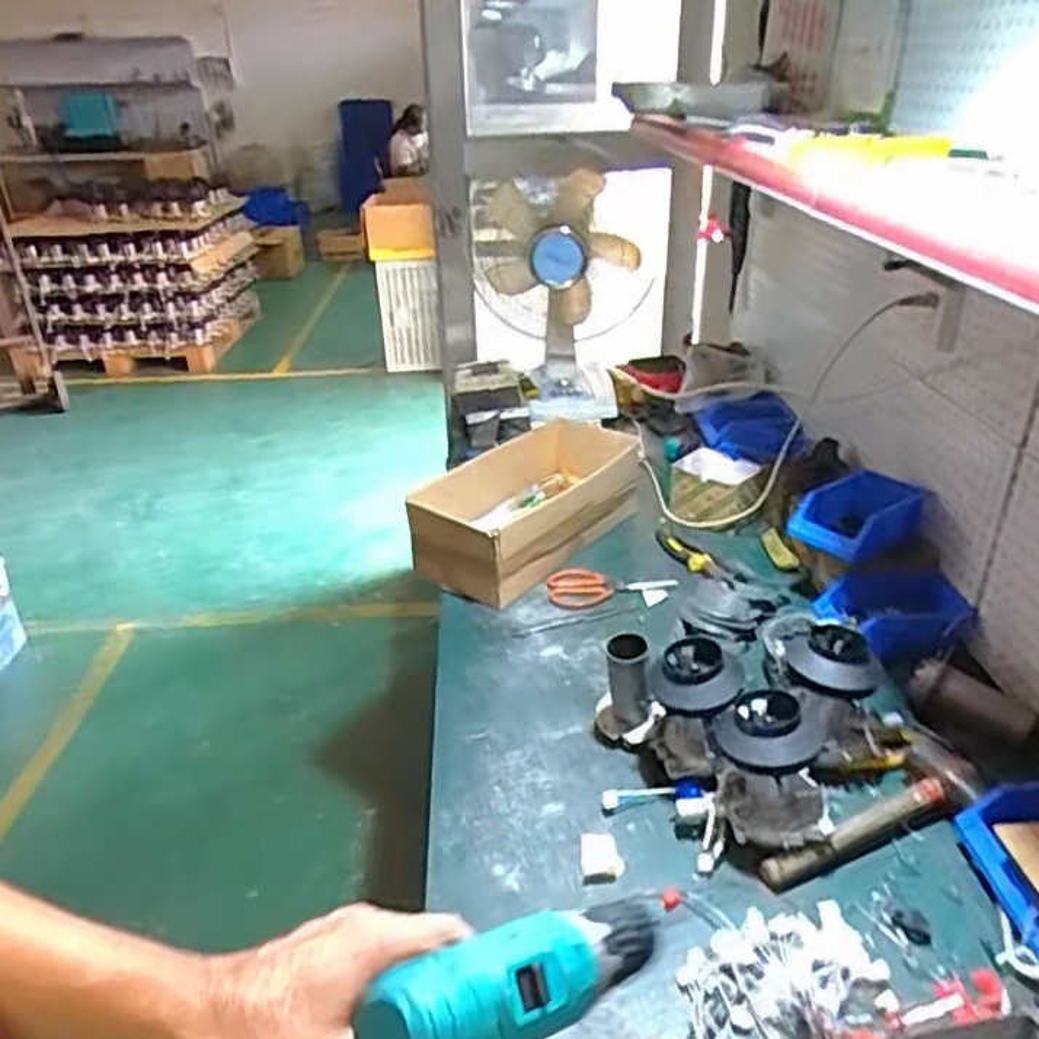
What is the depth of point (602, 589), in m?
1.378
